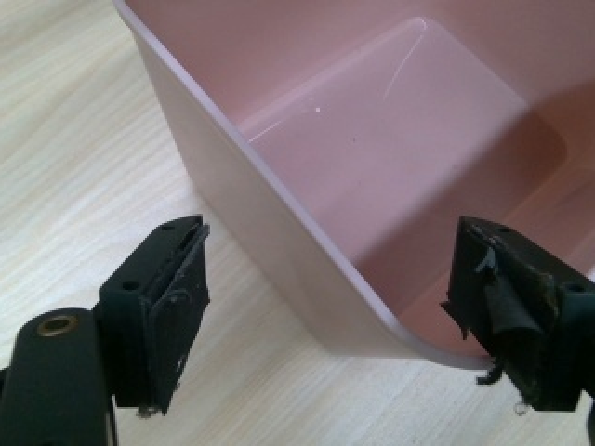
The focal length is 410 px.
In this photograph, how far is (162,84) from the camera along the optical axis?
5.26 inches

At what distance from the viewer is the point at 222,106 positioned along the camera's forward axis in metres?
0.226

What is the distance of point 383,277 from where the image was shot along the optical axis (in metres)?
0.222

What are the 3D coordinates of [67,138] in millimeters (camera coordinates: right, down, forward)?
(-134, -50, 234)

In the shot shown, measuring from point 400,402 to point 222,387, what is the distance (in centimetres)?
9.0

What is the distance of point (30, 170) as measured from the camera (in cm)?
22.5

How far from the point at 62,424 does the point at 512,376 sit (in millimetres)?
74

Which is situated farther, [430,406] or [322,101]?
[322,101]

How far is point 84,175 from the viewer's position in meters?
0.227

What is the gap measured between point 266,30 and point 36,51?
15.6 cm

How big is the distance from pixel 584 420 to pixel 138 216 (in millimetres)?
260

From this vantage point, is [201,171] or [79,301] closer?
[201,171]

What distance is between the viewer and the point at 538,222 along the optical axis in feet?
0.762

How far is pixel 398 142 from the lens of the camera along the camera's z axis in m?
0.251

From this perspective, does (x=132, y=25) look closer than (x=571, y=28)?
Yes

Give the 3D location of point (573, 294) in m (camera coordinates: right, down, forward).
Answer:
(0.045, 0.012, 0.065)

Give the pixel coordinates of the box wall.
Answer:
[272, 223]

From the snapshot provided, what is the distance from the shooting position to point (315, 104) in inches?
10.01
